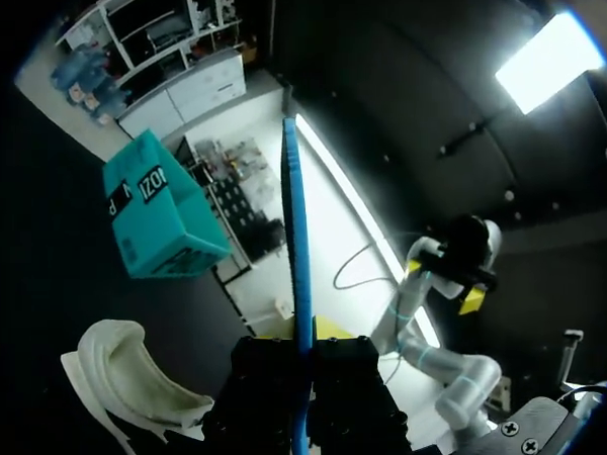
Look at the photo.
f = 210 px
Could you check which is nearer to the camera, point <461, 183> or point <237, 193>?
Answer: I'd say point <461, 183>.
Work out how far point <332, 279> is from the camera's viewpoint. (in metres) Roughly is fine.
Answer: Roughly 3.1 m from the viewpoint.
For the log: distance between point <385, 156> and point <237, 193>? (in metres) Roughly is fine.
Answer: Somewhere around 2.2 m.
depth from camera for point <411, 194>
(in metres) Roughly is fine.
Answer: I'd estimate 2.9 m.
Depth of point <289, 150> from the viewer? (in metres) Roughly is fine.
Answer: 0.1 m or so.
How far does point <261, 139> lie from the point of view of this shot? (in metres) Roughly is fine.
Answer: Estimated at 3.5 m.
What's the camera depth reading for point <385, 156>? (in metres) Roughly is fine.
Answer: I'd estimate 2.9 m.
